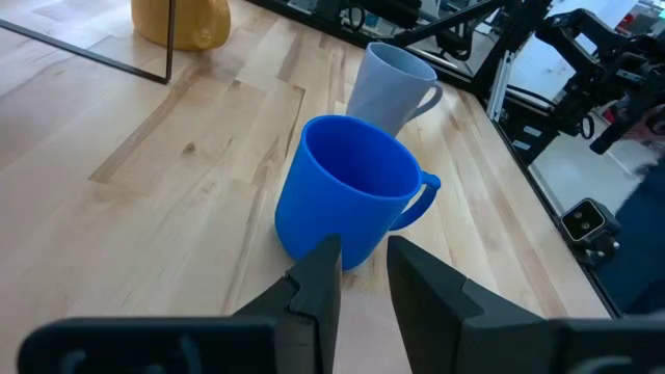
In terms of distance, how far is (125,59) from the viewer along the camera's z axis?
383 millimetres

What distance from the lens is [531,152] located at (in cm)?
104.6

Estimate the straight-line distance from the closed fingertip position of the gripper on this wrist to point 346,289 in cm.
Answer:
17.7

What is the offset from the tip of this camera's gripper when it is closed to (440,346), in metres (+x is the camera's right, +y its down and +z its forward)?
(0.010, 0.011, -0.044)

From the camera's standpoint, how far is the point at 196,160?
0.31 metres

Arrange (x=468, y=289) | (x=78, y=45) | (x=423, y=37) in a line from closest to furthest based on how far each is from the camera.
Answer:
(x=468, y=289)
(x=78, y=45)
(x=423, y=37)

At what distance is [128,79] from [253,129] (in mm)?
141

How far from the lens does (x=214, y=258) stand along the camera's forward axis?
0.841ft

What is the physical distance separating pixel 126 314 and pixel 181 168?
0.13 metres

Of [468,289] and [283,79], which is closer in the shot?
[468,289]

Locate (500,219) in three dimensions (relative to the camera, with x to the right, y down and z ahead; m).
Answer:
(0.217, 0.039, 0.442)

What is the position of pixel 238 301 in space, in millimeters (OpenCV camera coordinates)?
(-70, 80, 241)

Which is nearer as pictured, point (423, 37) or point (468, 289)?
point (468, 289)

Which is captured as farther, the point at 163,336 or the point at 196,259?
the point at 196,259

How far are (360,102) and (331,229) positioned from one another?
24.9 cm

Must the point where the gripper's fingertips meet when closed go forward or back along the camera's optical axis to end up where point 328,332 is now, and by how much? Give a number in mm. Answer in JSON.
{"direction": "back", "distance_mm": 42}

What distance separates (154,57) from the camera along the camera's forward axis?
0.41m

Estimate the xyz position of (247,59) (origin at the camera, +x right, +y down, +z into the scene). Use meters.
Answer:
(-0.131, -0.194, 0.499)

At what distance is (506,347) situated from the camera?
0.145ft

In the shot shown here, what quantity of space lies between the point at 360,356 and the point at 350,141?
16.7 cm

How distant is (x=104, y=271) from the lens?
0.22 meters

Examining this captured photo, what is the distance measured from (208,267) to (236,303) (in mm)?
35

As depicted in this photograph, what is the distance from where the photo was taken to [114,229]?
0.24 metres

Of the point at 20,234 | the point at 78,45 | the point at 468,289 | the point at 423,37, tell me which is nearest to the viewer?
the point at 468,289

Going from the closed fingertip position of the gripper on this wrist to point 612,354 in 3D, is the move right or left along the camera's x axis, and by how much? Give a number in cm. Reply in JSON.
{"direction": "right", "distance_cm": 1.9}

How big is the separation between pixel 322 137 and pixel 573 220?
406 millimetres

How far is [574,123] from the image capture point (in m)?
0.96
